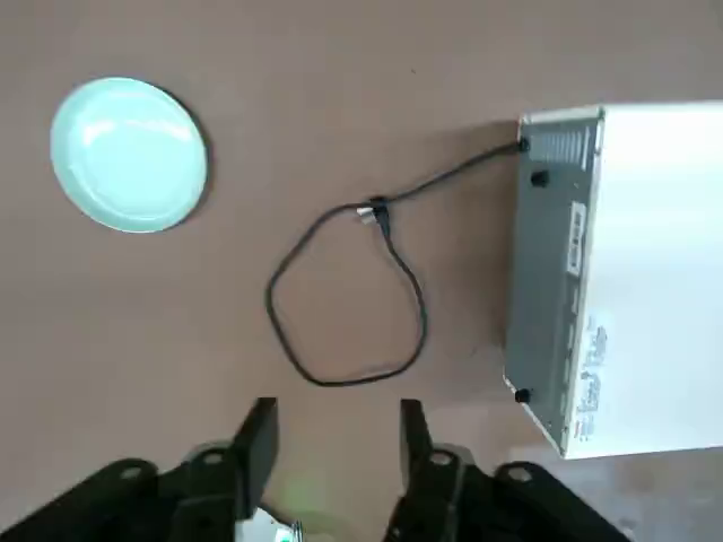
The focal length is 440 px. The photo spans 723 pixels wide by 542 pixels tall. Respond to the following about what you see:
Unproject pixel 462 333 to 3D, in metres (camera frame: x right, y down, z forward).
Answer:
(0.146, 0.083, 0.648)

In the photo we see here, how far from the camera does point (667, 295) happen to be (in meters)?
0.418

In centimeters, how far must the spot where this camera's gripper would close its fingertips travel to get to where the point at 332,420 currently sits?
55.4

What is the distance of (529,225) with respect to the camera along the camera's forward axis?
532mm

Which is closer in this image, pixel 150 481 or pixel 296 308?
pixel 150 481

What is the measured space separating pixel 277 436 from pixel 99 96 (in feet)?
1.762

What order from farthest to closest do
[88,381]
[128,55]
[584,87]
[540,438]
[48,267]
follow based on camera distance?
[540,438] > [88,381] > [48,267] > [584,87] > [128,55]

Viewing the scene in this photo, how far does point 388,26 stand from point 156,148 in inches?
12.65

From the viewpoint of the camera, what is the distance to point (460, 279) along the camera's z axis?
0.622 metres

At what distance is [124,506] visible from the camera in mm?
95

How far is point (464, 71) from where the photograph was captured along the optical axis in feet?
1.777

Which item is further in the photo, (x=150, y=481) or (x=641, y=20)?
(x=641, y=20)

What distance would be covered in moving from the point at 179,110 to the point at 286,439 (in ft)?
1.628

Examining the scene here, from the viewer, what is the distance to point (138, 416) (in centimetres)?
66.4

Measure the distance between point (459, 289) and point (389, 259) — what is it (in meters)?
0.111

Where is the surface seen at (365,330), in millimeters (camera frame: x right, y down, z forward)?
(3, 77, 639)

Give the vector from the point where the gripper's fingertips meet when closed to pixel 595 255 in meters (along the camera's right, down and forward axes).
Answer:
(0.222, -0.070, 0.246)

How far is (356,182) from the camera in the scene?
0.576m

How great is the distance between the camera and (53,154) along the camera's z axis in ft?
1.745

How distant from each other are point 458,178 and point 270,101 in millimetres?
259

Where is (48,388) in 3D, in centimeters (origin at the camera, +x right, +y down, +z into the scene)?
(-46.8, 16.6, 64.4)

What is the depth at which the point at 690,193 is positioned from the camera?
0.389 m

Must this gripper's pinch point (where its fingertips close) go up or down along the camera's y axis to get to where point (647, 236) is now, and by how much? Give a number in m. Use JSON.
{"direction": "up", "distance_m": 0.088}

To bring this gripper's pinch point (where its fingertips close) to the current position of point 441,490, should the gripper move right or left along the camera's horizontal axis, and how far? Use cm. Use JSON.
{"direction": "right", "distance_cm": 2.5}

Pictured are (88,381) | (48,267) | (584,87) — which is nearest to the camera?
(584,87)

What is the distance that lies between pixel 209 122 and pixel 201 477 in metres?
0.530
